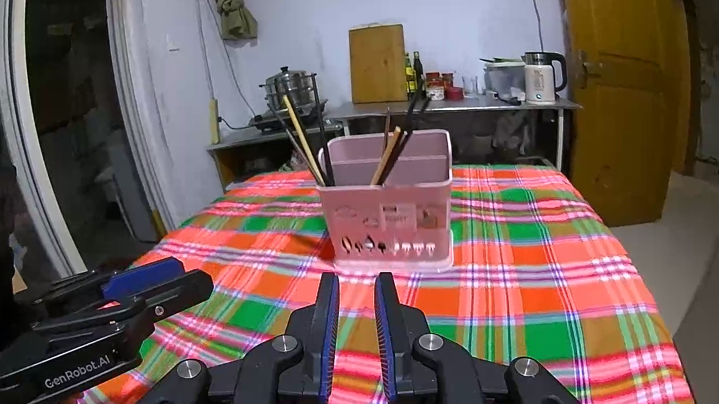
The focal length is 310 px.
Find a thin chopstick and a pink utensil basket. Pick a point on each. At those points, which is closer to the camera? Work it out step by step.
Thin chopstick: at (397, 132), depth ≈ 27.8 cm
Pink utensil basket: at (391, 226), depth ≈ 33.9 cm
Compare the depths: 27.8 < 33.9
Closer to the camera: thin chopstick
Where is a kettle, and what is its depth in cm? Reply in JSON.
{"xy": [540, 77], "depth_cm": 109.8}
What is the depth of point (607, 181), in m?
1.27
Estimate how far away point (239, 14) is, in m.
1.54
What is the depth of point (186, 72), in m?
1.31
